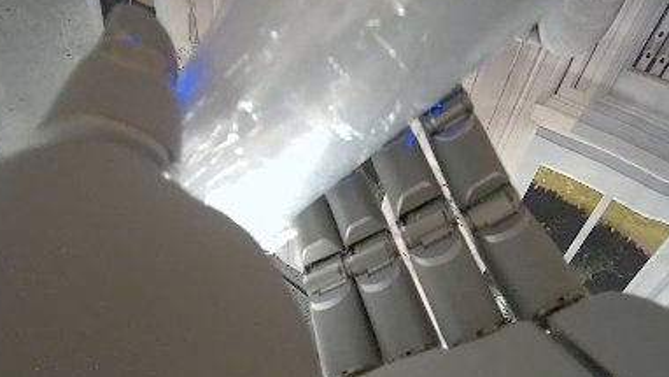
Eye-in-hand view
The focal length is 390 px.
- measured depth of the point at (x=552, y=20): 44 centimetres
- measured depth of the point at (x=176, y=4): 77 centimetres
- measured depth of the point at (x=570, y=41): 44 centimetres
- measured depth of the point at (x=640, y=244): 45 centimetres
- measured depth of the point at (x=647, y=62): 41 centimetres
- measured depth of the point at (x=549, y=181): 49 centimetres
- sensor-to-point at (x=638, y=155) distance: 43 centimetres
